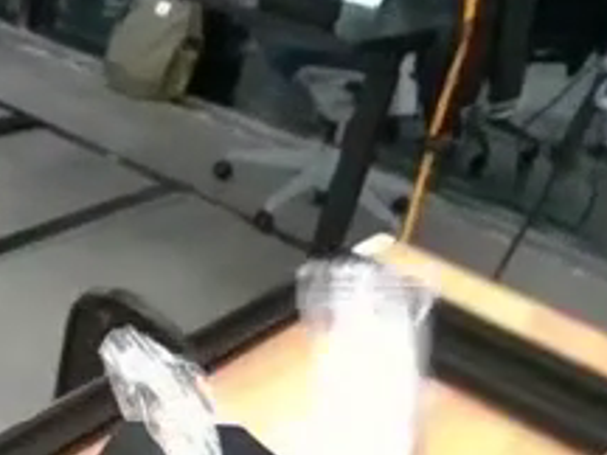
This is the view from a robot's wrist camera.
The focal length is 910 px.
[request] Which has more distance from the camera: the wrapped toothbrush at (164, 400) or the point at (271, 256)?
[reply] The point at (271, 256).
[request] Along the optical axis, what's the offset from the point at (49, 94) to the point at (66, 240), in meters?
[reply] -1.02 m.
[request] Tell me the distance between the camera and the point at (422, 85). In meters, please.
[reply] 2.47 m.
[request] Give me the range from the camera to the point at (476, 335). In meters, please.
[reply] 0.64 m.
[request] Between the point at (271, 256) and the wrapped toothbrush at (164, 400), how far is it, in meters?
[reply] 2.64 m.
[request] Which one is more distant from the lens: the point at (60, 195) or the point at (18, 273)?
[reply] The point at (60, 195).
